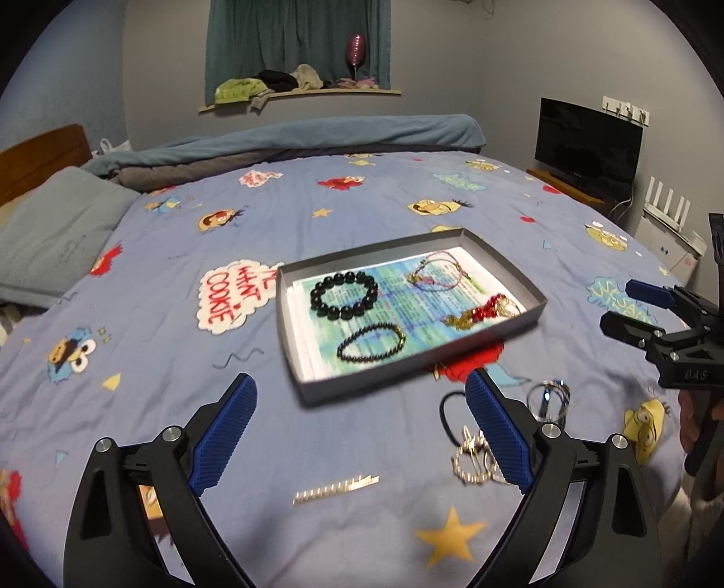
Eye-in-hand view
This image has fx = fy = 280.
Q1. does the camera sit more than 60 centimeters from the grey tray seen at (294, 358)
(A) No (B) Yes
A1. A

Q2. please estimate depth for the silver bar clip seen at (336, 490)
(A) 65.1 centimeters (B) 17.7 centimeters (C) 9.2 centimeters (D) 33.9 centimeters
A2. B

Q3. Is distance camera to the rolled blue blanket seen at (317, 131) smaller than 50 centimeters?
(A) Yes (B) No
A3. B

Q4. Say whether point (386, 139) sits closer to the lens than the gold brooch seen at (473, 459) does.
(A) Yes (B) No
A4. B

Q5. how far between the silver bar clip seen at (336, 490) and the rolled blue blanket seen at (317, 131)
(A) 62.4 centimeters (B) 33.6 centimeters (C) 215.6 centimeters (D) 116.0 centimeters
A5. D

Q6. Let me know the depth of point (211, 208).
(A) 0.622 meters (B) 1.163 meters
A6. A

